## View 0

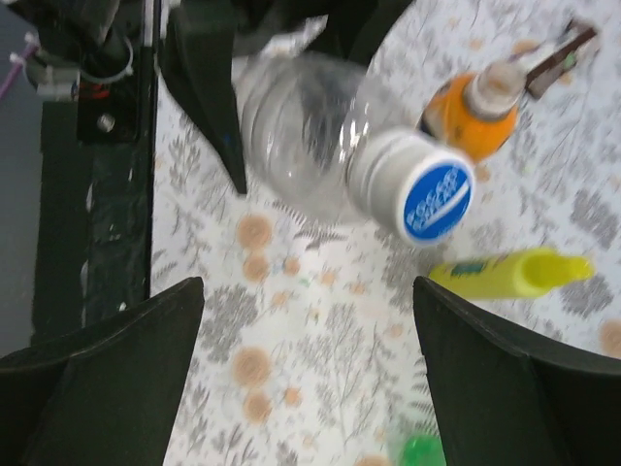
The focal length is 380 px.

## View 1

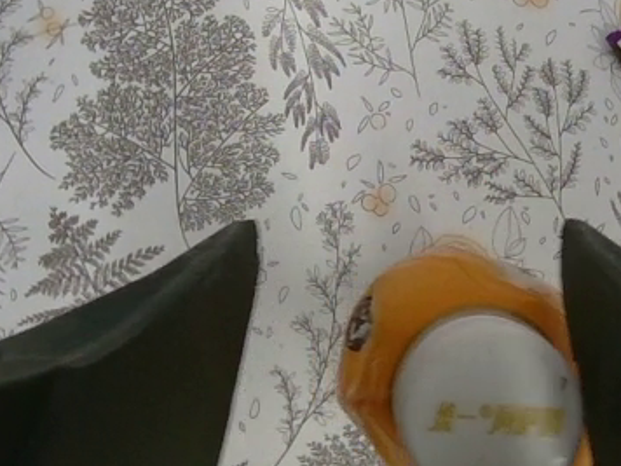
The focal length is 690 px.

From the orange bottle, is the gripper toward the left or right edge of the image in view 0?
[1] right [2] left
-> 2
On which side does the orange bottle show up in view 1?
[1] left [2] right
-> 2
